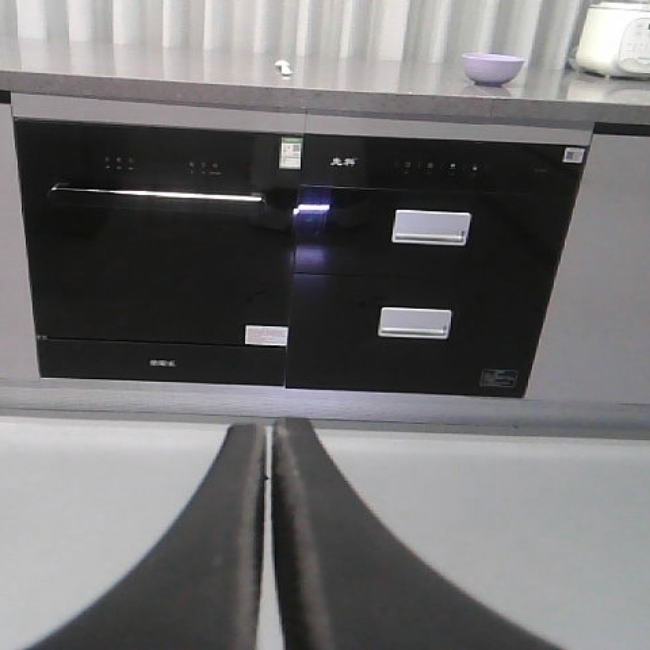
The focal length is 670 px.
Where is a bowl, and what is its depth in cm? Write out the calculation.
Position in the image: (485, 68)
Edges: (463, 69), (520, 69)
Size in pixels = 520 - 463 = 57 px
Physical size ≈ 11.7 cm
Distance from the camera = focal length × physical size / size in pixels = 670 × 11.7 / 57 = 137.5 cm
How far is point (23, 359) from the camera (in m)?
1.60
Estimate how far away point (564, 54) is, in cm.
191.5
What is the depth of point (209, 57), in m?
1.72
